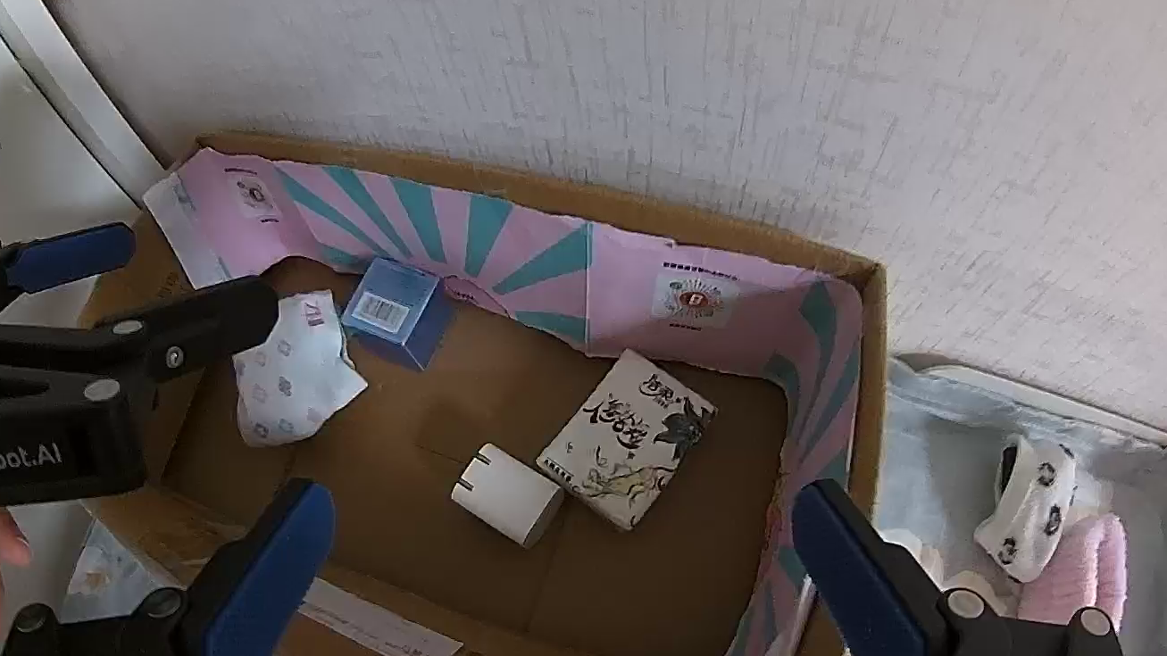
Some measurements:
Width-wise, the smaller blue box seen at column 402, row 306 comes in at 5 centimetres.
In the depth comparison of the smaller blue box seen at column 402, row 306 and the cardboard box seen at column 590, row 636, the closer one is the cardboard box.
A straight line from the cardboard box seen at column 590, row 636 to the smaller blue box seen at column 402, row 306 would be 17 centimetres long.
